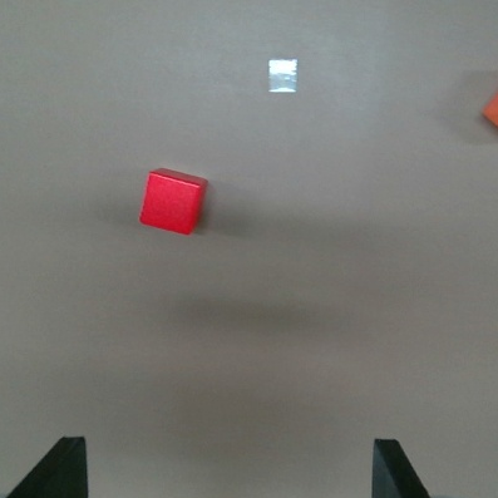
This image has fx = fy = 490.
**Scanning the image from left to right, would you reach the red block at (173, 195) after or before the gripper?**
before

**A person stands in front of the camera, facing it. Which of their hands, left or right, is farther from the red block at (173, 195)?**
left

